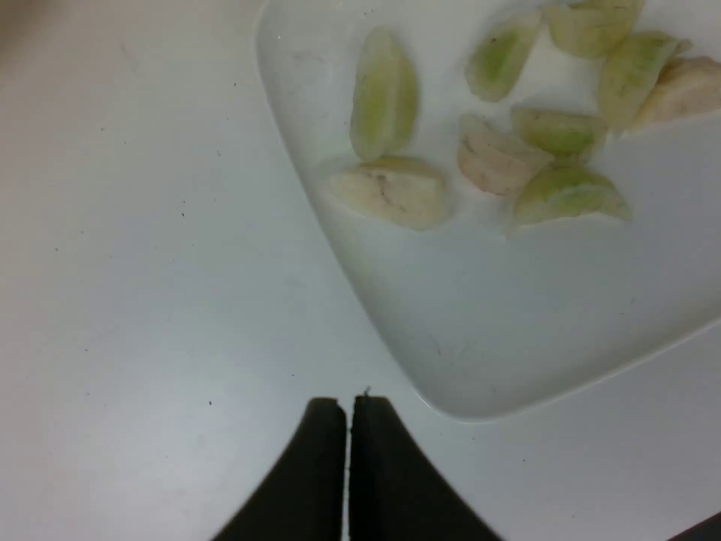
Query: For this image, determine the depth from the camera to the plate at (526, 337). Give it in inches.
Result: roughly 13.0 in
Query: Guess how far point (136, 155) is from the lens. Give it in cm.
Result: roughly 33.2 cm
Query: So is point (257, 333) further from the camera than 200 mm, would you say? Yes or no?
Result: yes
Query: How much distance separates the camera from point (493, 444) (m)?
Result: roughly 0.328 m
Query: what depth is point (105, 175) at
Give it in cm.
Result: roughly 33.0 cm
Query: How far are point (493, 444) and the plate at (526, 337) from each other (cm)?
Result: roughly 5.4 cm
